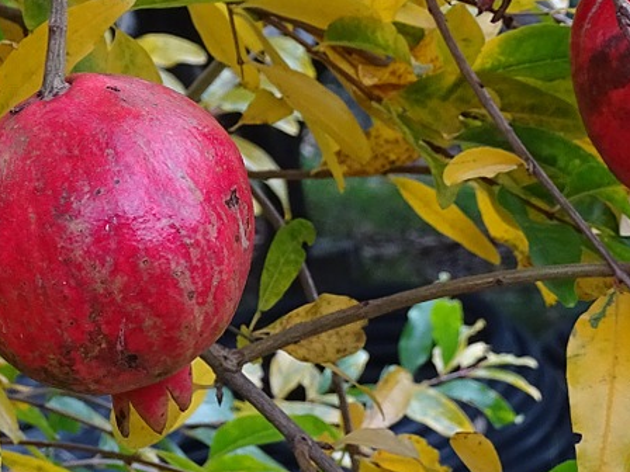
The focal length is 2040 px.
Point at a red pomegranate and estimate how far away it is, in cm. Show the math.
Location: (100, 236)
Edges: (72, 77), (151, 423)
Apparent span = √((151 − 72)² + (423 − 77)²) = 355 px
True span ≈ 9.3 cm
Distance from the camera = focal length × true span / apparent span = 2040 × 9.3 / 355 = 53.4 cm
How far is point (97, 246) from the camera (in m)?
0.526
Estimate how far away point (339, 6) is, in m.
0.756
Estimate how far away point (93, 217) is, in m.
0.527
